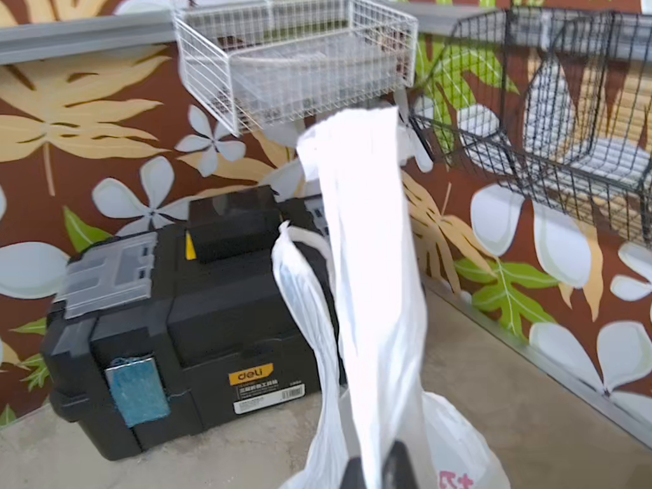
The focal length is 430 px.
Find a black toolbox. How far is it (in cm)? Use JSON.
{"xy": [176, 348], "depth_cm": 44.5}
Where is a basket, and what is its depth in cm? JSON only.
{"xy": [316, 67], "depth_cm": 49.2}
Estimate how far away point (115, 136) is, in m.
0.540
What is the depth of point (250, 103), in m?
0.462
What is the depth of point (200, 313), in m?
0.440
